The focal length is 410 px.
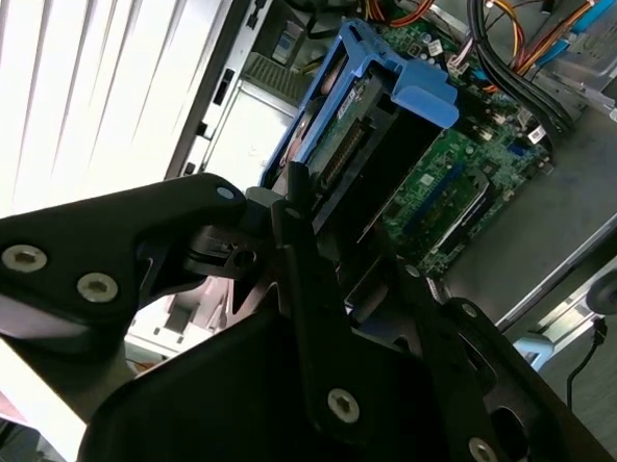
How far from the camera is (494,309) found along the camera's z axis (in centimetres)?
44.1

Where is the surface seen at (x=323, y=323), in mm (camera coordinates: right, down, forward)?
(3, 18, 80)

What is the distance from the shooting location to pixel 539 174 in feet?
1.531

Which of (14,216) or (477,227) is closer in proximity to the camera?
(14,216)

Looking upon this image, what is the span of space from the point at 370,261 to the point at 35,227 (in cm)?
9.2

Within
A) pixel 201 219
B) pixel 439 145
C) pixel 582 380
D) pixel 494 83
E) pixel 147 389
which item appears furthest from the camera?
pixel 582 380

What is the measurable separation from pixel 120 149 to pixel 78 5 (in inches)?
6.02

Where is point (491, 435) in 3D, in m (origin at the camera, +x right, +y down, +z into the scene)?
(0.033, 0.037, 0.075)

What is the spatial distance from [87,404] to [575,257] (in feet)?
1.295

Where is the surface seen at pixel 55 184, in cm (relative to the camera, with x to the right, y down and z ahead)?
(-32.2, -5.9, 51.4)

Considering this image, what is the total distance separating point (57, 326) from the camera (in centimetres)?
6.3

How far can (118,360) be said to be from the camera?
0.233ft

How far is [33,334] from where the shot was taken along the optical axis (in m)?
0.064

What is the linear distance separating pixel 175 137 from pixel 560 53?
1.097 feet

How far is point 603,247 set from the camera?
0.345 meters

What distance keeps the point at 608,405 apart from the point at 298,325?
261.6cm

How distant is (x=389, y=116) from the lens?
0.394 feet

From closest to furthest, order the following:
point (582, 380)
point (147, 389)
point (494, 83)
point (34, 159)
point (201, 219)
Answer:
point (147, 389), point (201, 219), point (494, 83), point (34, 159), point (582, 380)

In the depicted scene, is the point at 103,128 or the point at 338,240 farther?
the point at 103,128

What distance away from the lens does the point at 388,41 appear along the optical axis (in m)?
0.403

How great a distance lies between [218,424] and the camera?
6.2 centimetres

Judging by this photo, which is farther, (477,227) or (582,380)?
(582,380)

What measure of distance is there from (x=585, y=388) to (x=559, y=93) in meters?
2.100
